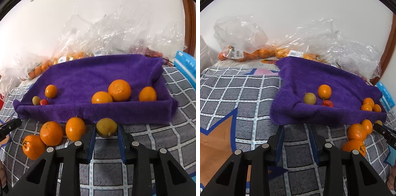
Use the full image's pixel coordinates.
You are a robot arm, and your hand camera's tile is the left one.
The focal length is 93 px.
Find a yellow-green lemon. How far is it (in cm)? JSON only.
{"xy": [107, 127], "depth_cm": 10.4}
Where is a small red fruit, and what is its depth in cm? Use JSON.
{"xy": [44, 102], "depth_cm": 16.9}
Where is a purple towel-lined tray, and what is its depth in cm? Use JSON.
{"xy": [90, 75], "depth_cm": 24.8}
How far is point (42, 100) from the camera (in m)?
0.169
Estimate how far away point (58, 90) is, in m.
0.221
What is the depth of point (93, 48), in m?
0.296
